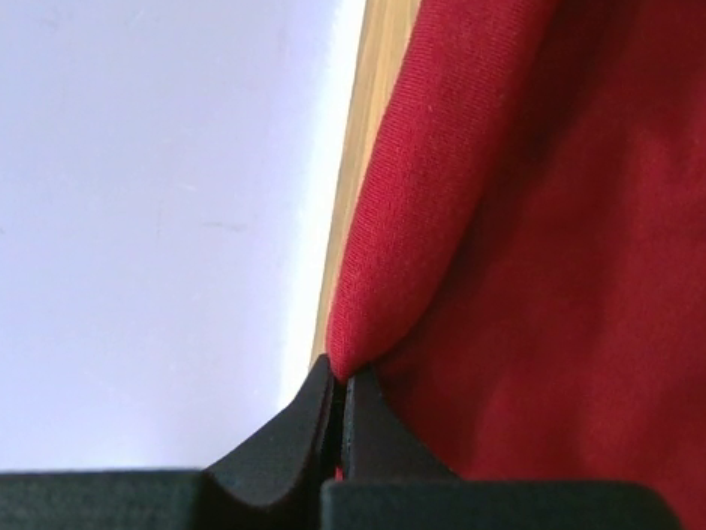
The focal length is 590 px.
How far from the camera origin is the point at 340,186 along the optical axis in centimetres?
39.4

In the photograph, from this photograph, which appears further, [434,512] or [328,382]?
[328,382]

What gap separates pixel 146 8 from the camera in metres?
0.348

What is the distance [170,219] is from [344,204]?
115 mm

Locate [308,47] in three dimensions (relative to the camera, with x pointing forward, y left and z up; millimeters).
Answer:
(399, 29, 144)

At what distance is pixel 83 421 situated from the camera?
403 mm

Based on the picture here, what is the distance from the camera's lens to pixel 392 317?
12.8 cm

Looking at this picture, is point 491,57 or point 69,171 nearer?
point 491,57

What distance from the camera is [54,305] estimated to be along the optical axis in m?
0.372

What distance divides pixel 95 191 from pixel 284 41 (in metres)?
0.153

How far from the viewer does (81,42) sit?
1.108 ft

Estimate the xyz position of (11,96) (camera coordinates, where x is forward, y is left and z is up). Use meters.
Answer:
(0.329, 0.187, 0.092)

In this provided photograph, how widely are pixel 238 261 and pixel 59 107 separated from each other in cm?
14.6

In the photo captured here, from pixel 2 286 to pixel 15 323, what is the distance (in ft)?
0.084

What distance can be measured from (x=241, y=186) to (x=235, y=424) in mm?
188

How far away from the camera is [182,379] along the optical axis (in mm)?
429

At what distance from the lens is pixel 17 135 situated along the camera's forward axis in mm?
336

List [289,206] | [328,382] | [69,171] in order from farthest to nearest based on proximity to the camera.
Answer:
1. [289,206]
2. [69,171]
3. [328,382]

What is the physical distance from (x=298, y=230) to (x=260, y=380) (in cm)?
12.3

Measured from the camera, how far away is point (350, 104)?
0.384 m

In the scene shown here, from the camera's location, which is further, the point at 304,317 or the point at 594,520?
the point at 304,317

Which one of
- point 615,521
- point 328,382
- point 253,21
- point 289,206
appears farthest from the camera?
point 289,206

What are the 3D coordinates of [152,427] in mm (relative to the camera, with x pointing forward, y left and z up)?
(429, 147, -119)
